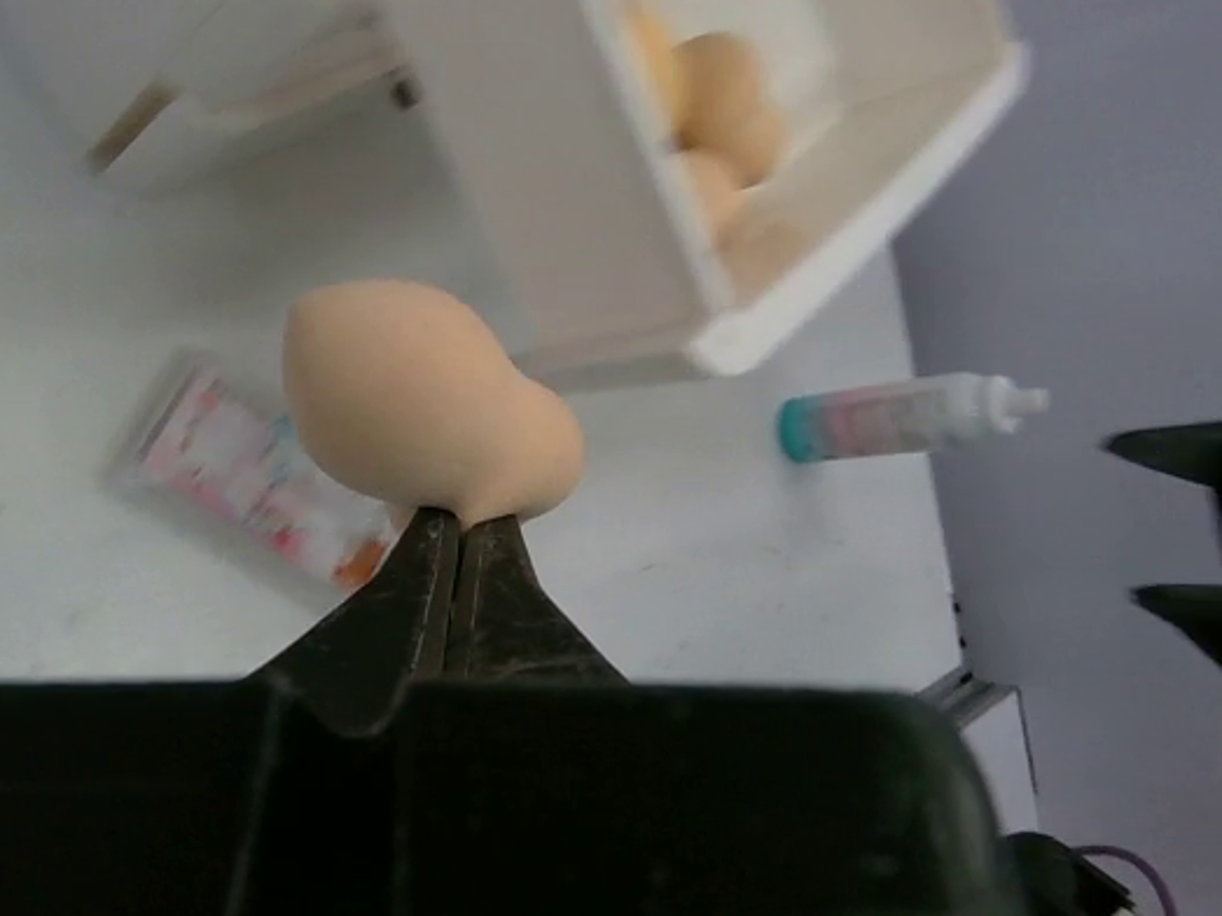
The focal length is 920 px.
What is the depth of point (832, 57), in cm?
39.0
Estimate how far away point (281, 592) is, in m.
0.371
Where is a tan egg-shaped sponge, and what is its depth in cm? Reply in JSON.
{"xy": [414, 410], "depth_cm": 13.1}
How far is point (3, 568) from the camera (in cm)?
30.9
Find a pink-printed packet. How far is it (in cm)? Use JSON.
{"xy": [211, 445], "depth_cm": 34.7}
